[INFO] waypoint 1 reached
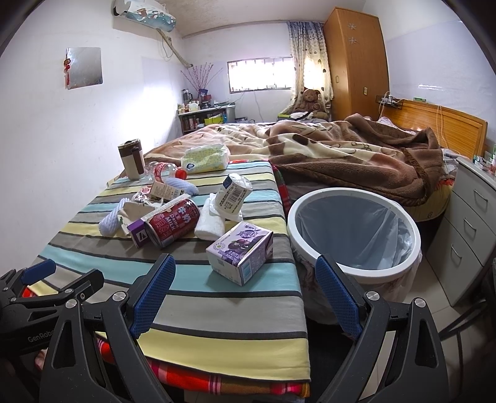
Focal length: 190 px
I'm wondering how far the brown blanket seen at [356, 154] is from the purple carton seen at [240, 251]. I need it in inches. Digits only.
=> 31.3
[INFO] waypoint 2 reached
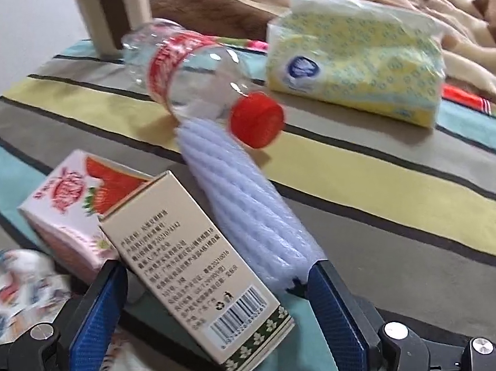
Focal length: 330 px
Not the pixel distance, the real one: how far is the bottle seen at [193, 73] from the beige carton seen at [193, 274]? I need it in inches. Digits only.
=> 5.1
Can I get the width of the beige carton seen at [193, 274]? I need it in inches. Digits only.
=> 1.2
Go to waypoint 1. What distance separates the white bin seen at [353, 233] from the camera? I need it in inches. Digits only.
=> 14.2
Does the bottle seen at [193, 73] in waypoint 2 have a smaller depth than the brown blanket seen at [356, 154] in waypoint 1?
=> yep
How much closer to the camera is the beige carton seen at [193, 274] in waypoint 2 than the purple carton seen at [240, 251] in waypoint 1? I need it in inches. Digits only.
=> 4.1
